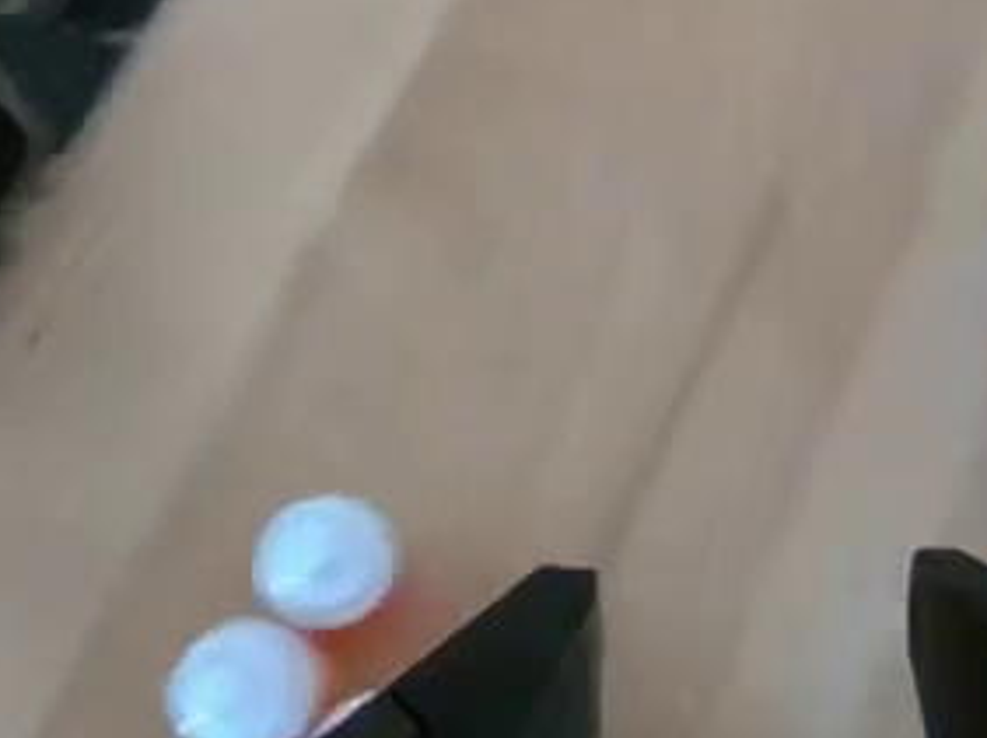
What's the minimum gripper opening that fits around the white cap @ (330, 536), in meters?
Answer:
Roughly 0.02 m
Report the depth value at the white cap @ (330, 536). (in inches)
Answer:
Roughly 5 in
